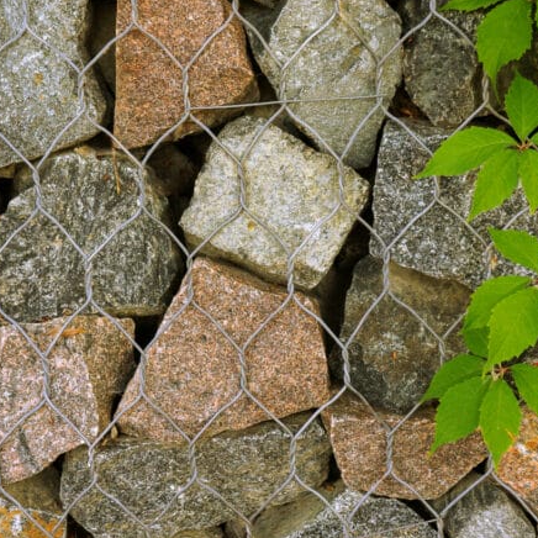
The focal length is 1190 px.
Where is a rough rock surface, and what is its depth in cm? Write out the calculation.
Position in the image: (227, 358)
Endpoints: (116, 416), (318, 310)
Span in the image = sqrt((318 - 116)^2 + (416 - 310)^2) = 228 px
Real span: about 20.3 cm
Depth = focal length * real span / span in the image = 1190 * 20.3 / 228 = 106.0 cm
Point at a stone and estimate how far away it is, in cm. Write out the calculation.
Position in the image: (191, 480)
Endpoints: (63, 504), (328, 453)
Span in the image = sqrt((328 - 63)^2 + (504 - 453)^2) = 270 px
Real span: about 24.2 cm
Depth = focal length * real span / span in the image = 1190 * 24.2 / 270 = 106.7 cm
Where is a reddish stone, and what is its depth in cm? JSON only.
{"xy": [170, 35], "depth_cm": 103.9}
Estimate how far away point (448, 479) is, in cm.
107.3
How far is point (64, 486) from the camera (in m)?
1.068
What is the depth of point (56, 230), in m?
1.060
